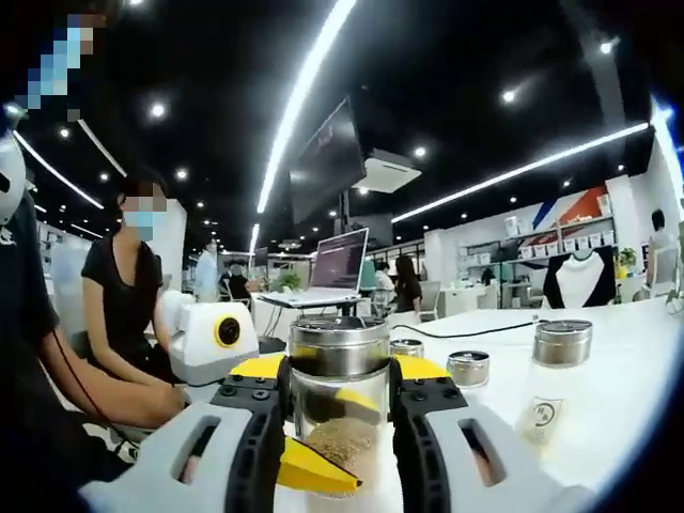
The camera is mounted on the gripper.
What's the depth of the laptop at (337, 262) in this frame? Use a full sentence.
Measured from the camera, the laptop at (337, 262) is 0.90 m away.
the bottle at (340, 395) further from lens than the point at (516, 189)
no
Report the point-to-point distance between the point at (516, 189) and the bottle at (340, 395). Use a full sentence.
The point at (516, 189) and the bottle at (340, 395) sit about 5.72 m from each other.
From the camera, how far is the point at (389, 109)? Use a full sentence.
The image puts the point at (389, 109) at a depth of 2.30 m.
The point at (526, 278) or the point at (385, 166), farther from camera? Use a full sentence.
Of the point at (526, 278) and the point at (385, 166), the one farther from the camera is the point at (526, 278).
